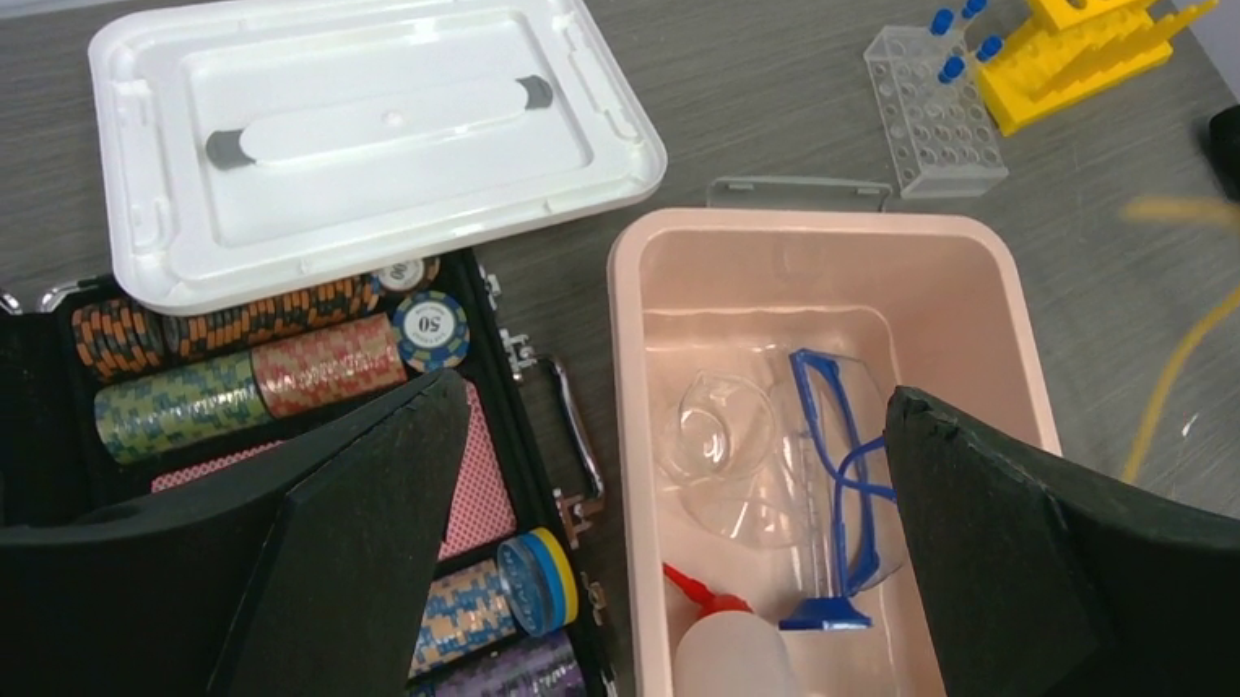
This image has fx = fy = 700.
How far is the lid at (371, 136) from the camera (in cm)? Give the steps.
True size ≈ 29.7 cm
Edges: (105, 170), (638, 104)
Size in pixels = √((638 − 105)² + (170 − 104)²) = 537 px
Depth = focal length × true size / size in pixels = 700 × 29.7 / 537 = 38.7 cm
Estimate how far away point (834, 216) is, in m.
0.350
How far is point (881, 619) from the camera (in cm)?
43.5
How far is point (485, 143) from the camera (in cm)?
43.7
